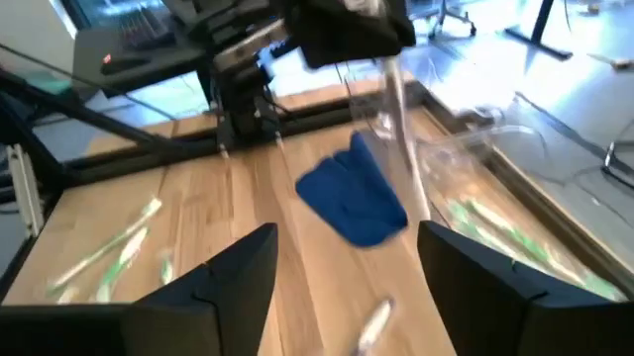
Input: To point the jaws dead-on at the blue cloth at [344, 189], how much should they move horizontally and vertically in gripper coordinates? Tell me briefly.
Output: It's 2.1 cm right and 14.1 cm down.
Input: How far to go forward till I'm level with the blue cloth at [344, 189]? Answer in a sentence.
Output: The approach-axis offset between the TCP and the blue cloth at [344, 189] is 37.4 cm.
